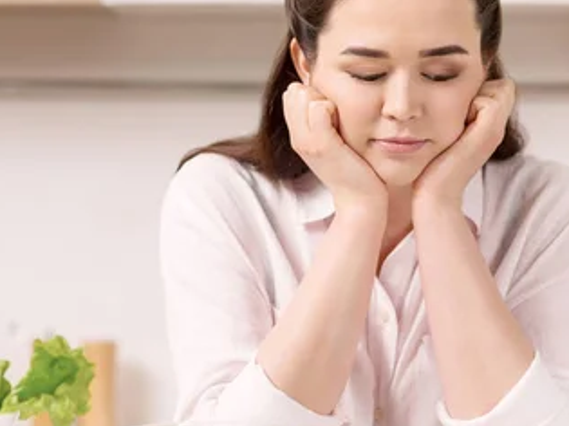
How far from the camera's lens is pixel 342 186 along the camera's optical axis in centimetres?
163

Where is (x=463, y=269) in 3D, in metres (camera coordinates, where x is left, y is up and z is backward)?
(-0.17, -0.05, -1.58)

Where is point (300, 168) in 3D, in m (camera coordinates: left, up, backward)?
(-0.02, 0.05, -1.79)

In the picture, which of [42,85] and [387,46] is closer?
[387,46]

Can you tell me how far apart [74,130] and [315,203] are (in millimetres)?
1205

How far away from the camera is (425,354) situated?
1.71 meters

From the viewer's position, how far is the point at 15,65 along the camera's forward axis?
9.42 ft

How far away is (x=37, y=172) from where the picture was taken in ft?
9.44

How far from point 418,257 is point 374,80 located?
197 millimetres

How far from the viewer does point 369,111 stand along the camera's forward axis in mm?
1596

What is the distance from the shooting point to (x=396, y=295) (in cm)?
176

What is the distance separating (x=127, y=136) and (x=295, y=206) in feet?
3.83

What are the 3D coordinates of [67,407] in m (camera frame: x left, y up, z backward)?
(0.16, -0.15, -1.22)

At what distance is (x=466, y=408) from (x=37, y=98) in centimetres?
150

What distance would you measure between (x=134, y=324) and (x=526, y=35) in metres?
0.84

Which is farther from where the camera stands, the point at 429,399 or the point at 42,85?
the point at 42,85

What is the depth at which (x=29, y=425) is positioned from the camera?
275 centimetres

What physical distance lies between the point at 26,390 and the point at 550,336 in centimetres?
67

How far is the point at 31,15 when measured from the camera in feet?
9.42

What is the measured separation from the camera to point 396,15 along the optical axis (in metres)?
1.57

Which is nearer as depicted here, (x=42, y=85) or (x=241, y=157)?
(x=241, y=157)
